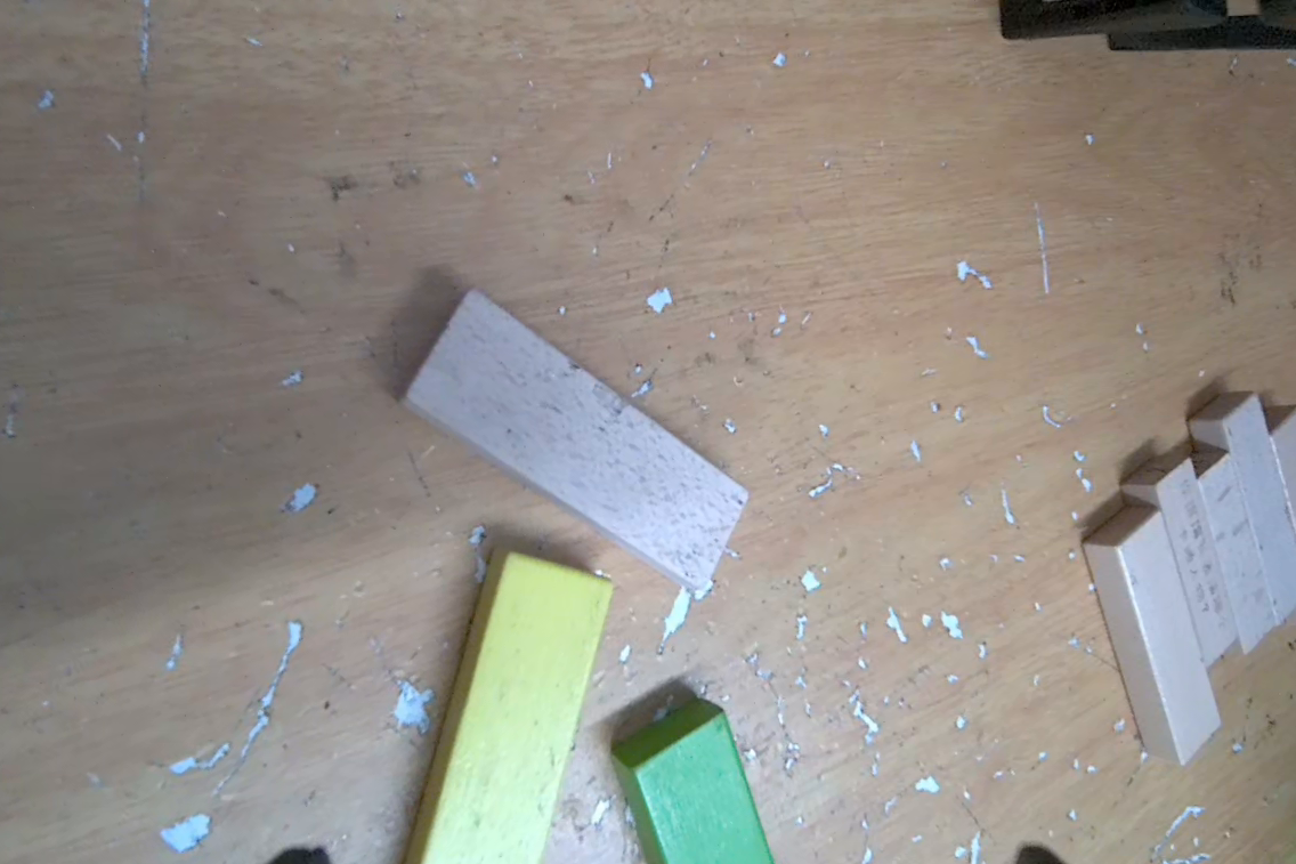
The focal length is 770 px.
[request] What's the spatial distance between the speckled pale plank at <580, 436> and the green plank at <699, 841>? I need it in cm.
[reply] roughly 10 centimeters
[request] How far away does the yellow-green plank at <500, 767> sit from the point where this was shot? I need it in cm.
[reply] roughly 18 centimeters
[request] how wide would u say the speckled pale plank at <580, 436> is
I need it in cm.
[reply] roughly 3 centimeters
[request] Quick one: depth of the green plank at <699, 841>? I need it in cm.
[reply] roughly 20 centimeters
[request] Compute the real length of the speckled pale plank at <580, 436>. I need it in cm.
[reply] roughly 9 centimeters
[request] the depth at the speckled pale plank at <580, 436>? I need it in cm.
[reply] roughly 19 centimeters
